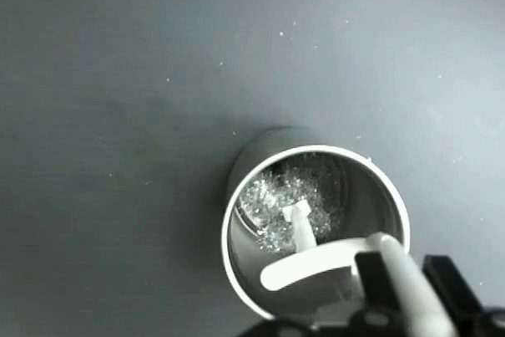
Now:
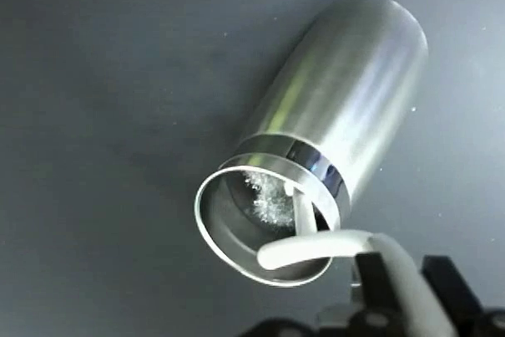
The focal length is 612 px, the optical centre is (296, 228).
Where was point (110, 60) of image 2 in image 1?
[40, 106]
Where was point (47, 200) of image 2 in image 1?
out of view
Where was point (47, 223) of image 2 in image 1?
out of view
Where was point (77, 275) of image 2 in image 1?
out of view
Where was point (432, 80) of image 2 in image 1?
[389, 129]
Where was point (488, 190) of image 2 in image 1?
[453, 246]
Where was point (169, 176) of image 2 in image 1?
[103, 233]
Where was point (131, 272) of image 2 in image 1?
out of view
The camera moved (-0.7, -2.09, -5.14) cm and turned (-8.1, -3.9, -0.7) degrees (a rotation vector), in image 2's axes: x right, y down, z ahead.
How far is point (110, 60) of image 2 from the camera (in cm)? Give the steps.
Match in image 1: (40, 106)
Lens distortion: small
Without the rotation = (40, 106) rotated by (8.1, 3.9, 0.7) degrees = (81, 14)
Shift in y = 14 - 60 = -46 px
Pixels from centre = 14 - 228 = -214 px
Depth = (focal length * move down - pixels from centre * move ahead) / shift = (612 * (-2.09) - (-214) * (-5.14)) / (-46) = (-1279.08 - 1099.96) / (-46) = -2379.04 / (-46) = 51.7 cm
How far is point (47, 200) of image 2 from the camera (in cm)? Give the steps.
Match in image 1: out of view, so can't triangulate
Depth by eye: about 56.0 cm
